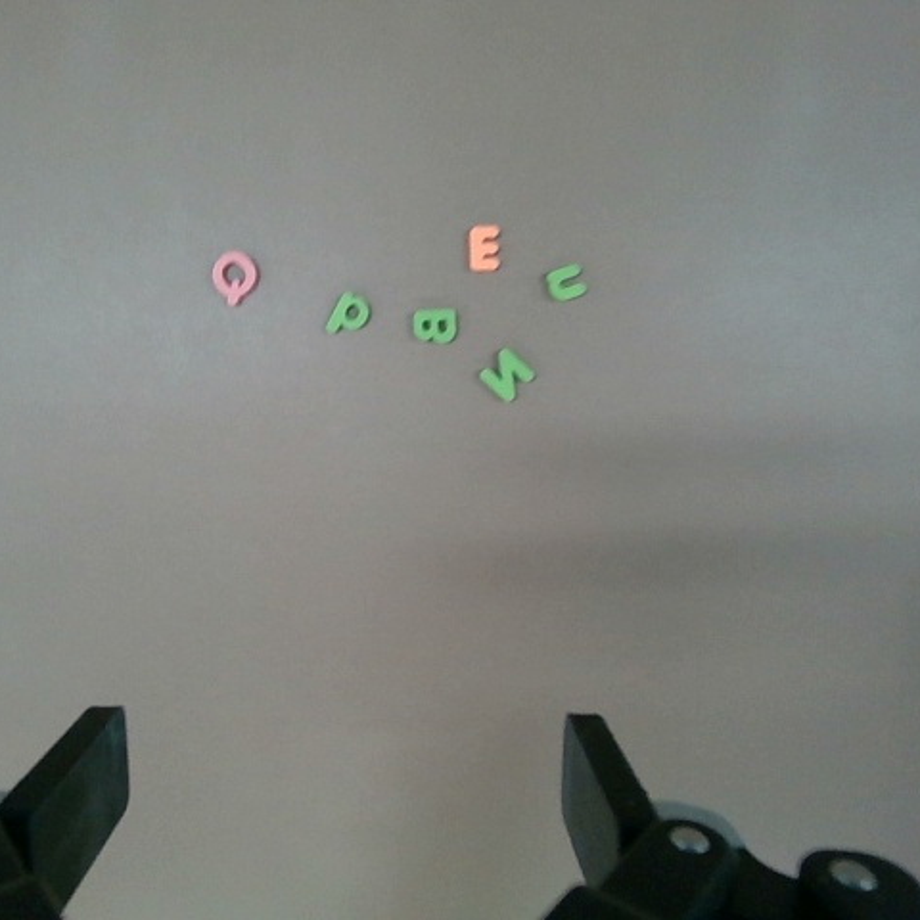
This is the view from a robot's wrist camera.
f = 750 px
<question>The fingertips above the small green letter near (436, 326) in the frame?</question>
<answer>No.</answer>
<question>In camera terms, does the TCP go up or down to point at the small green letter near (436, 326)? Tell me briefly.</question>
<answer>Up in the wrist-cam view.</answer>
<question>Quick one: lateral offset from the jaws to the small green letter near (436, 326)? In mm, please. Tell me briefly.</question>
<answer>Looks like 42 millimeters to the right.</answer>
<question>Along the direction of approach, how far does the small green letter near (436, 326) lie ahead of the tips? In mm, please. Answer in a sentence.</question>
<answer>I'd say 416 millimeters.</answer>
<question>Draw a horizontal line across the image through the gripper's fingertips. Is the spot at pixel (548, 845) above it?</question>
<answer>No.</answer>
